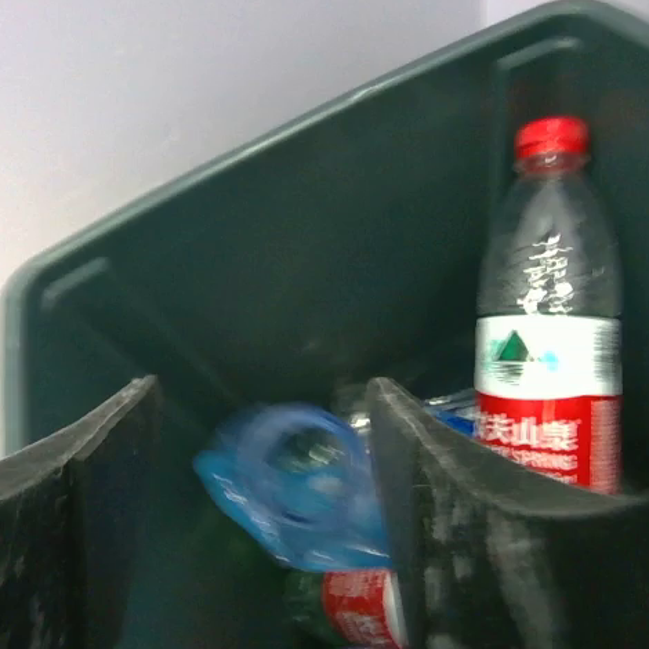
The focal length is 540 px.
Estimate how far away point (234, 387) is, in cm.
36.7
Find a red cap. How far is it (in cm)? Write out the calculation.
Location: (550, 134)
Edge pixels: (549, 117), (552, 153)
Size in pixels = sqrt((552 - 549)^2 + (153 - 117)^2) = 36 px
Real size ≈ 1.9 cm
Depth = focal length * real size / size in pixels = 540 * 1.9 / 36 = 28.5 cm
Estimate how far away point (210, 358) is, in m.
0.342
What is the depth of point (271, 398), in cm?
39.1
